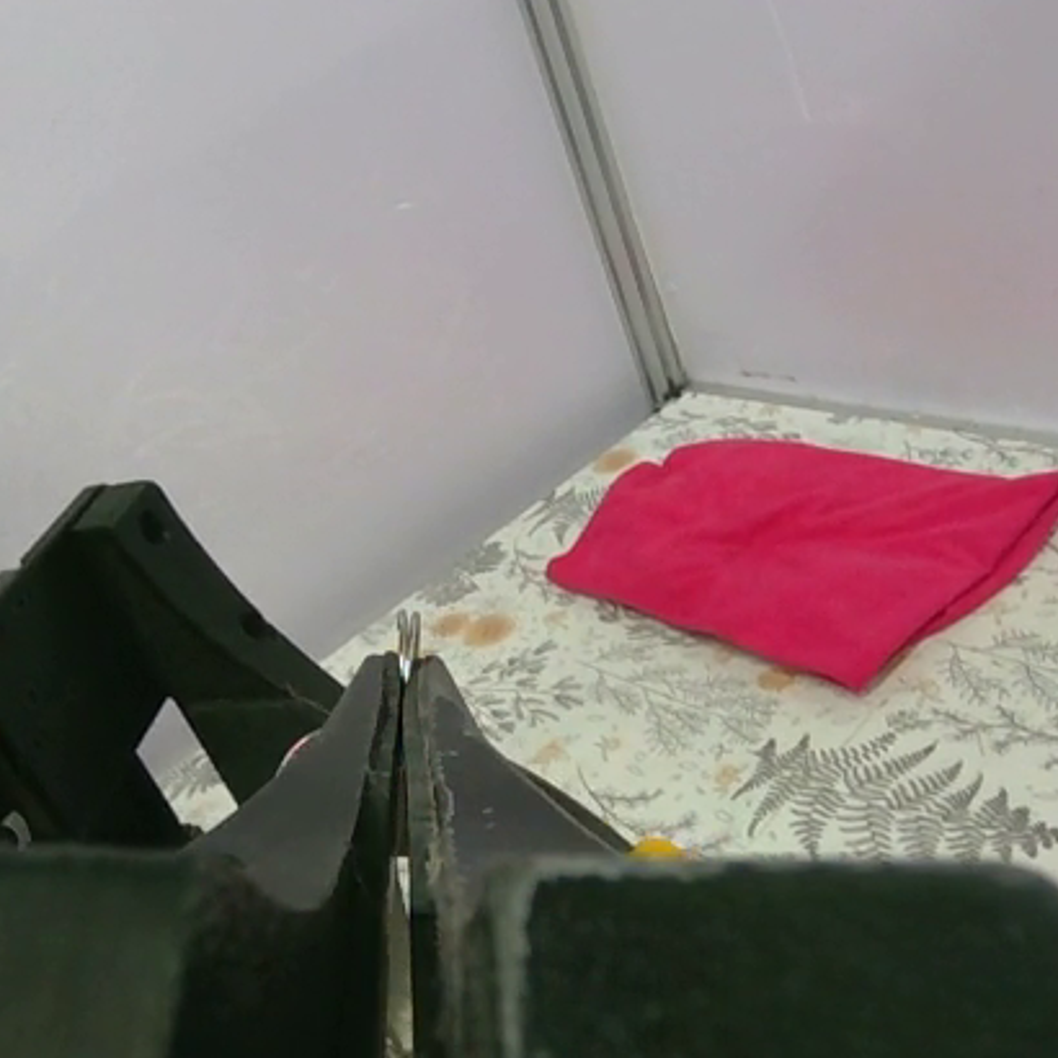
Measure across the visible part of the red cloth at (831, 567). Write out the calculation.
True size ≈ 28.9 cm
Opposite edges: (582, 539), (1000, 586)
Apparent size = √((1000 - 582)² + (586 - 539)²) = 421 px
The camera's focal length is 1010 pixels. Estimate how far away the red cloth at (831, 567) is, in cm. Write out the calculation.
Depth = focal length · true size / apparent size = 1010 · 28.9 / 421 = 69.3 cm
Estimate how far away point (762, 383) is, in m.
0.939
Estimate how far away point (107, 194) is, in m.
0.742
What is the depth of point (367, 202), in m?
0.845
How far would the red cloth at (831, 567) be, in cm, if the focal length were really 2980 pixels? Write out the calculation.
Depth = focal length · true size / apparent size = 2980 · 28.9 / 421 = 204.6 cm
